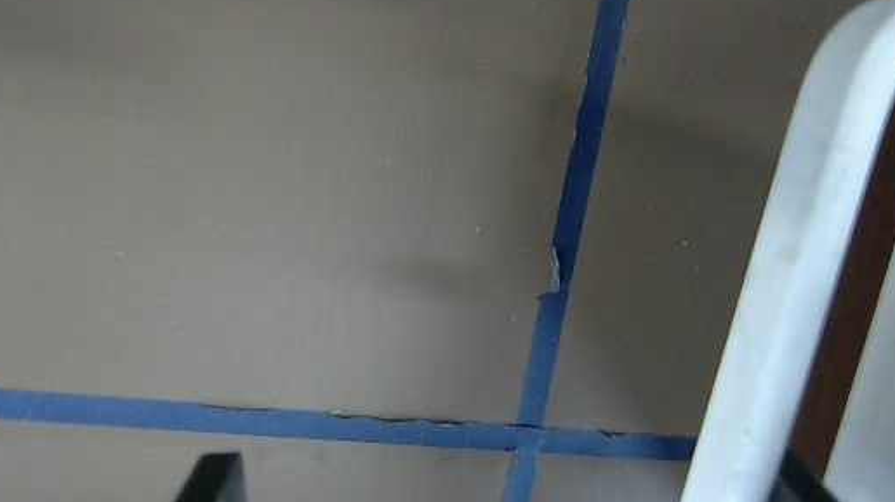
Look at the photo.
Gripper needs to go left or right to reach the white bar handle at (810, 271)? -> right
